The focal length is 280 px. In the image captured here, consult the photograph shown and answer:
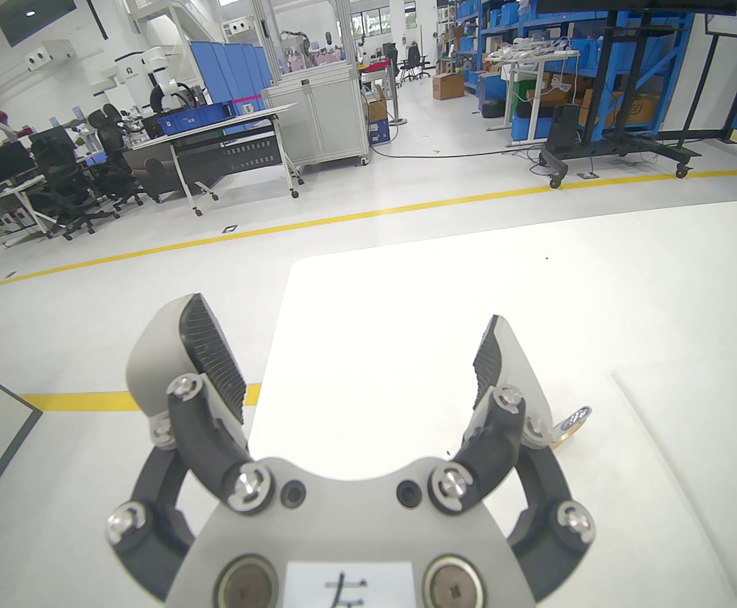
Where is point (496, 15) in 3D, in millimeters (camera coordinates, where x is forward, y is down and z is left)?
(3307, -3818, -1813)

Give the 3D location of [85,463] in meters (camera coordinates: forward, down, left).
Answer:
(1.073, 0.678, 1.165)

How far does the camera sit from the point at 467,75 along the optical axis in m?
4.446

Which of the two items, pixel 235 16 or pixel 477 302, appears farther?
pixel 235 16

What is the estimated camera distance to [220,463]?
6.6 cm

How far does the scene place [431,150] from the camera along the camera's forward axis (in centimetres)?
299.9

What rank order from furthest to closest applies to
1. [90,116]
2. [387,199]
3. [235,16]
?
[235,16]
[90,116]
[387,199]

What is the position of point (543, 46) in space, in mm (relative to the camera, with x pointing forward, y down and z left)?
(2128, -2187, -1565)

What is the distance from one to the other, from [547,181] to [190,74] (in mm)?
4826

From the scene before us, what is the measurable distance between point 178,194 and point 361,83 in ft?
9.013

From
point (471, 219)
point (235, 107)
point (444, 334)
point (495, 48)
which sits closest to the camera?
point (444, 334)

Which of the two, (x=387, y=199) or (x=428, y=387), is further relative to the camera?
(x=387, y=199)

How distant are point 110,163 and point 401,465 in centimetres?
490.1

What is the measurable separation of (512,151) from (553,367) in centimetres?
310.4

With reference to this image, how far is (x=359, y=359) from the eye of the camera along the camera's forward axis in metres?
0.346

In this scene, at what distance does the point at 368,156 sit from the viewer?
3210 millimetres

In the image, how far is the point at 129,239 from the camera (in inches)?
109.58

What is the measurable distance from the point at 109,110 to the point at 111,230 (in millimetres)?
1587

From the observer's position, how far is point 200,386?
8.0 cm

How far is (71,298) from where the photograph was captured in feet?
6.890

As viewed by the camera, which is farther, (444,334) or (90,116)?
(90,116)

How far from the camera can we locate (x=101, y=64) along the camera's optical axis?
3893 millimetres

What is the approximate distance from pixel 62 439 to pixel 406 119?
194.40 inches
